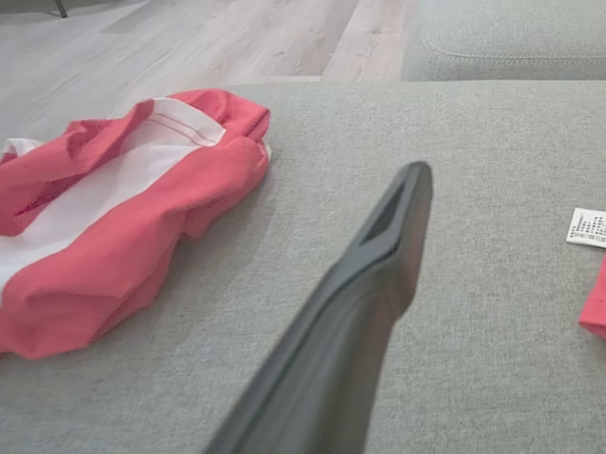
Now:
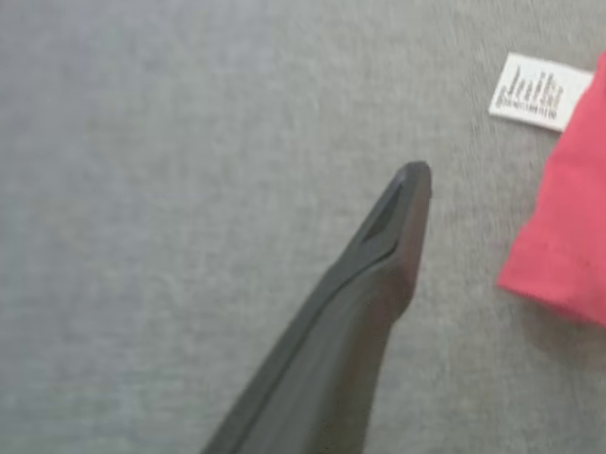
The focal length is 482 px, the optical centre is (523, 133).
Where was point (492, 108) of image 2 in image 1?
[568, 238]
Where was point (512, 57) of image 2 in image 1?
[577, 209]
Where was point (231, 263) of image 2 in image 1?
[439, 319]
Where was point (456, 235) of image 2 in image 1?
[554, 305]
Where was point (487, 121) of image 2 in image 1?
[566, 245]
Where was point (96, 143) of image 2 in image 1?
hidden
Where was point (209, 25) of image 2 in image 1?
hidden
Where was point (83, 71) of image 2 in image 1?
[353, 228]
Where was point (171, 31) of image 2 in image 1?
hidden
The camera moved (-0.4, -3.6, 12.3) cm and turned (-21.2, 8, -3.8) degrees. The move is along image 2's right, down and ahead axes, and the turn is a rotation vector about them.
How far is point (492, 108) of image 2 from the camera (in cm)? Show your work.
Same point in image 1: (568, 238)
Lens distortion: small
With the camera's turn undone = (568, 238) rotated by (21.2, -8, 3.8) degrees = (499, 58)
Disparity in y = 58 - 108 = -50 px
Pixels from centre = 58 - 133 = -75 px
Depth = (focal length * move down - pixels from centre * move ahead) / disparity = (482 * (-3.6) - (-75) * 12.3) / (-50) = (-1735.2 - (-922.5)) / (-50) = -812.7 / (-50) = 16.3 cm
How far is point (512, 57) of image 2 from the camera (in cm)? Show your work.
Same point in image 1: (577, 209)
Lens distortion: small
With the camera's turn undone = (577, 209) rotated by (21.2, -8, 3.8) degrees = (510, 30)
Disparity in y = 30 - 57 = -27 px
Pixels from centre = 30 - 133 = -103 px
Depth = (focal length * move down - pixels from centre * move ahead) / disparity = (482 * (-3.6) - (-103) * 12.3) / (-27) = (-1735.2 - (-1266.9)) / (-27) = -468.3 / (-27) = 17.3 cm
